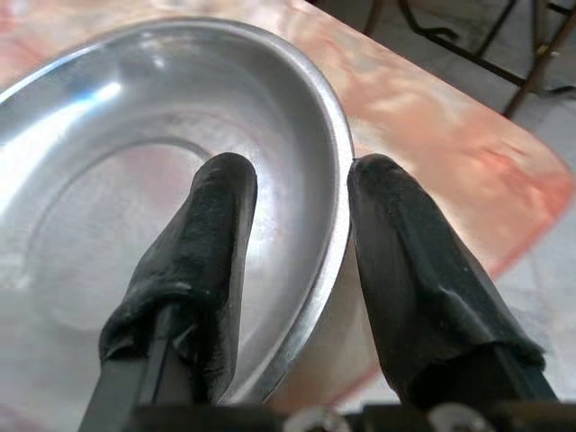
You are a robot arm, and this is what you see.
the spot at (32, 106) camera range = 183 mm.
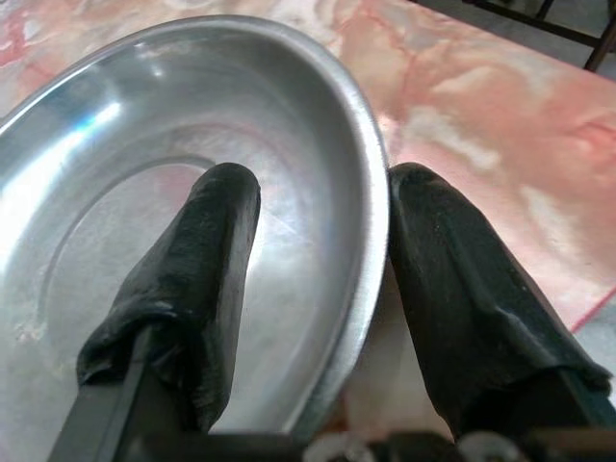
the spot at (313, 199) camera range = 126 mm.
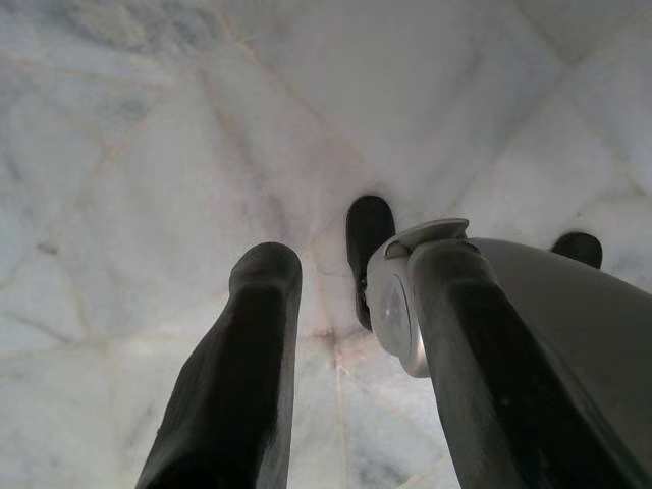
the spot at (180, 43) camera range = 572 mm.
